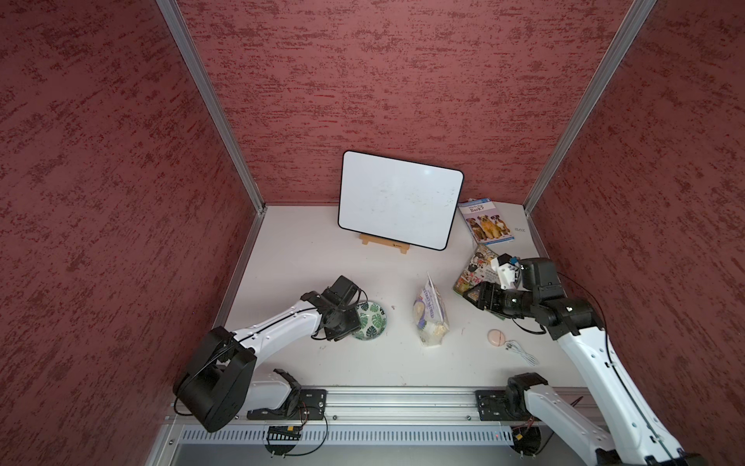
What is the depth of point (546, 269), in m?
0.558
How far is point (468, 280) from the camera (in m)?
0.990
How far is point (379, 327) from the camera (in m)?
0.874
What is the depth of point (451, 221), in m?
0.973
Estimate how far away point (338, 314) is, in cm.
66.5
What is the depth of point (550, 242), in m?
1.126
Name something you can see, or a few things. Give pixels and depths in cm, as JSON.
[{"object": "wooden whiteboard easel stand", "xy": [404, 248], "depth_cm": 105.1}, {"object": "dog cover book", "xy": [487, 226], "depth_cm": 113.1}, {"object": "white whiteboard black frame", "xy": [411, 205], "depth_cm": 97.5}]
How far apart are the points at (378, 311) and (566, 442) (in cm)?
52.5
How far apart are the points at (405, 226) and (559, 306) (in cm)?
55.6
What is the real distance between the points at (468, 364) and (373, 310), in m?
0.320
